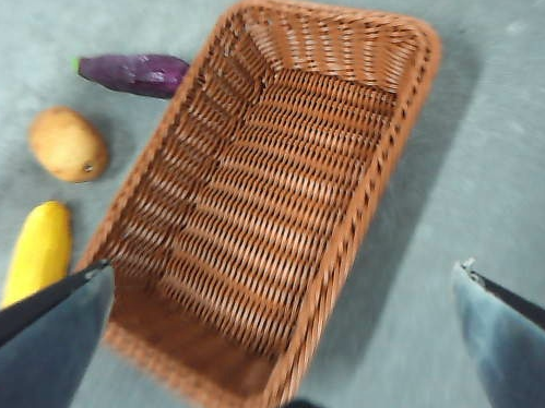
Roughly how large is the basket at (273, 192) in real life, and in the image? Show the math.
Physical size ≈ 28.6 cm
Edges: (165, 381), (329, 5)
Size in pixels = √((329 - 165)² + (381 - 5)²) = 410 px
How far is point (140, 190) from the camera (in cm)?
37.2
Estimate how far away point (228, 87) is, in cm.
41.8
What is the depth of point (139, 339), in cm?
31.4
